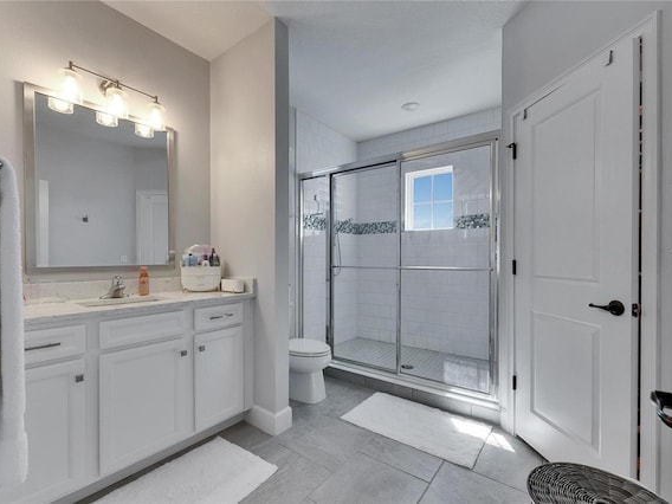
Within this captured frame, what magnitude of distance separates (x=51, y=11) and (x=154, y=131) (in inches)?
29.3

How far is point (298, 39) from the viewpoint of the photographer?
2332 millimetres

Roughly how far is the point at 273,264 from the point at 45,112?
59.2 inches

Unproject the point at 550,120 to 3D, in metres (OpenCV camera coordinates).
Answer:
(1.19, -0.73, 1.78)

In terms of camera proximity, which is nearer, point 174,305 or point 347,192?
point 174,305

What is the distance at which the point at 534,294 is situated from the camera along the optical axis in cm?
190

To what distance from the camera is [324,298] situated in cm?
357

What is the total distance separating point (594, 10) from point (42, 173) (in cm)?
294

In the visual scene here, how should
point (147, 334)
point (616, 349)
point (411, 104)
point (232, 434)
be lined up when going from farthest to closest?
point (411, 104)
point (232, 434)
point (147, 334)
point (616, 349)

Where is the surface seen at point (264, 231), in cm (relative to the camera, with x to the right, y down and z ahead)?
(-48, -14, 216)

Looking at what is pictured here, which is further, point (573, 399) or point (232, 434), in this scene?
point (232, 434)

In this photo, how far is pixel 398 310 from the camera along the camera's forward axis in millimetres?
3112

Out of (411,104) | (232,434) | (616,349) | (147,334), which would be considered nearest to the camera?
(616,349)

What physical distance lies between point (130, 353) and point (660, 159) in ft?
8.16

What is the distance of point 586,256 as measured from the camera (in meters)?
1.58

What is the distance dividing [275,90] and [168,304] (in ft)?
4.86

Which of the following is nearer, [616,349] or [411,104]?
[616,349]

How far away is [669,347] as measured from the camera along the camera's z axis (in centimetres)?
124

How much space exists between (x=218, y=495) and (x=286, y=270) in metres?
1.25

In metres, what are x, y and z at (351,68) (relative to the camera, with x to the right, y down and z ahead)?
(0.13, -1.53, 2.68)

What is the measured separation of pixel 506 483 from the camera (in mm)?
1635

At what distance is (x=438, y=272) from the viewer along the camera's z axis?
11.7 feet

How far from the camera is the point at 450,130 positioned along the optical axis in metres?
3.64
